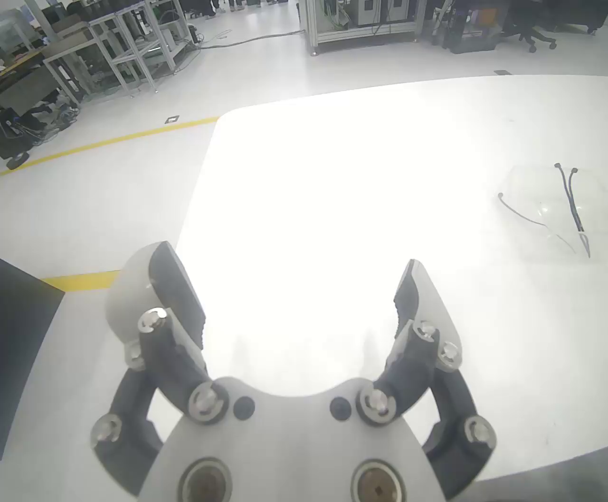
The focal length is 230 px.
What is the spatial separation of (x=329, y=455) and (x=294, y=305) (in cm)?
16.9

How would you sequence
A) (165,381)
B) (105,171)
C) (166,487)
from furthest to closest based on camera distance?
(105,171) → (165,381) → (166,487)

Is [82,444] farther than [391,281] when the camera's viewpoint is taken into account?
Yes

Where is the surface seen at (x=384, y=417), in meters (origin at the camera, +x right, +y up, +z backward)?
(0.023, -0.043, -0.057)

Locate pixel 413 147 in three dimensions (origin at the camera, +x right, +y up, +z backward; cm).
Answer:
(17.7, 15.7, -33.5)

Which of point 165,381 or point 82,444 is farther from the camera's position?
point 82,444

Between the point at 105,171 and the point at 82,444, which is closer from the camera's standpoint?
the point at 82,444

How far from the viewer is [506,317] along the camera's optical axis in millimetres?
187

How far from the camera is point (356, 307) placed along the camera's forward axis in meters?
0.211

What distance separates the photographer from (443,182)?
0.288 meters

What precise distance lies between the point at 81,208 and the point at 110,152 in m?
0.696

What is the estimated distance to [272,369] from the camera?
0.189 meters

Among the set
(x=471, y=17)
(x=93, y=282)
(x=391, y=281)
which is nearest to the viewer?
(x=391, y=281)

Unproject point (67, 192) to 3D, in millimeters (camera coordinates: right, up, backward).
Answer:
(-1805, 467, -1687)

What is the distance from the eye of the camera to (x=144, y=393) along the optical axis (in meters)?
0.074

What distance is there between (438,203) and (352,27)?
3.260m

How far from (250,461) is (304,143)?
398mm

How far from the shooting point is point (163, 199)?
1.445 meters

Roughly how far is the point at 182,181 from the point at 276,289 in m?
1.576

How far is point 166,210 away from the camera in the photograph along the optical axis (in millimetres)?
1385

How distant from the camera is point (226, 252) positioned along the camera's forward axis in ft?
0.892

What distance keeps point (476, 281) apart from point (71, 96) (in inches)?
182.99

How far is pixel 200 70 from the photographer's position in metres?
2.794
